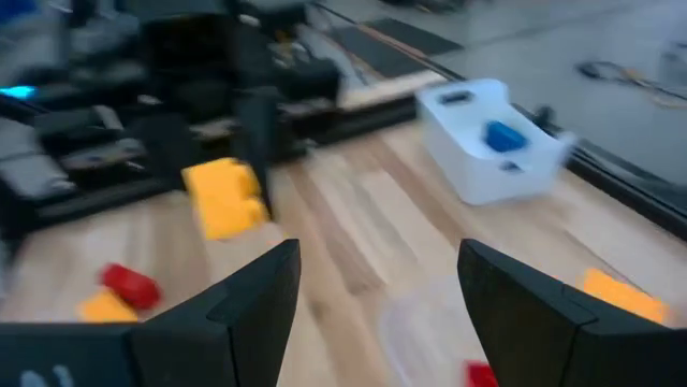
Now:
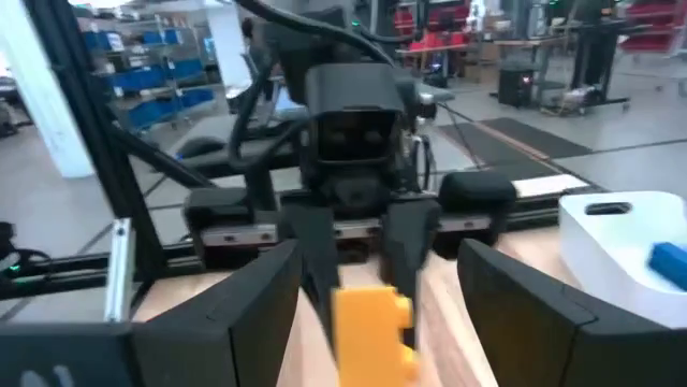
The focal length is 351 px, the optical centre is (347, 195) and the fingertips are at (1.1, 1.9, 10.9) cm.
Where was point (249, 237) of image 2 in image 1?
[113, 154]
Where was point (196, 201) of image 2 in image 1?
[46, 127]
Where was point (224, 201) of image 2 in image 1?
[76, 124]
